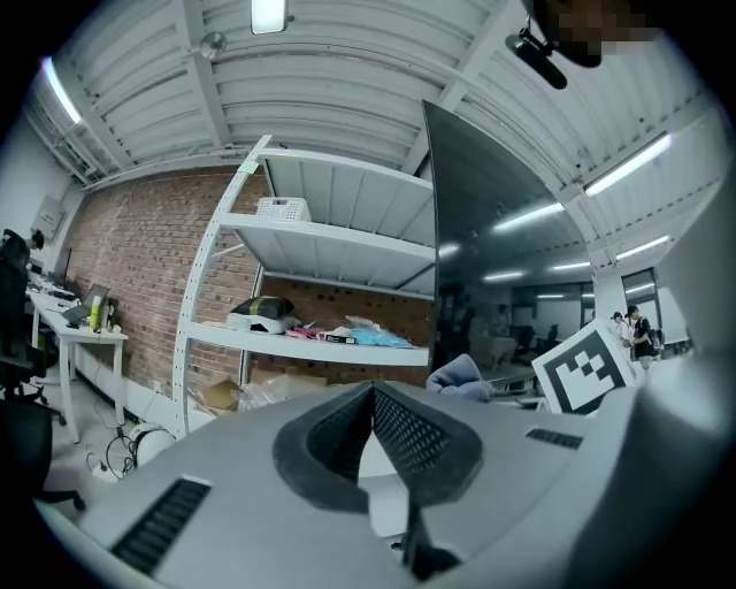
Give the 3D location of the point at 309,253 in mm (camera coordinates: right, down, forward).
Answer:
(-285, -214, 817)

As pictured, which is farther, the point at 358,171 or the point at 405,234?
the point at 405,234

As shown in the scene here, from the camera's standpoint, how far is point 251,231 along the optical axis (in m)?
0.627

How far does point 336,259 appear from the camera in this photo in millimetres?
865

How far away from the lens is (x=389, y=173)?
2.449 feet

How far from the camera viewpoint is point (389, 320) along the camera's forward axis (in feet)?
4.246

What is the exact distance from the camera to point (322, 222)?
124.1 centimetres

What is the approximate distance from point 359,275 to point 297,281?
0.455 metres

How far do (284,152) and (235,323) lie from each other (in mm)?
816

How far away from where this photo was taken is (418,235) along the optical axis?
129.8 centimetres

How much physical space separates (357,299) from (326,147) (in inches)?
64.43

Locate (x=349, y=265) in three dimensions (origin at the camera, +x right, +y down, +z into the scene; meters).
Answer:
(-0.102, -0.175, 0.934)

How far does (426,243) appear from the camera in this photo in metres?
1.408

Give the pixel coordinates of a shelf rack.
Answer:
(322, 242)

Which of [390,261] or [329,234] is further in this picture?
[390,261]

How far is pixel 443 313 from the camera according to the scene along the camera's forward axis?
0.219m

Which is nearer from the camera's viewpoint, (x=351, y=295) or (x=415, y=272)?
(x=415, y=272)

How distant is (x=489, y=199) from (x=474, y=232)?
105mm
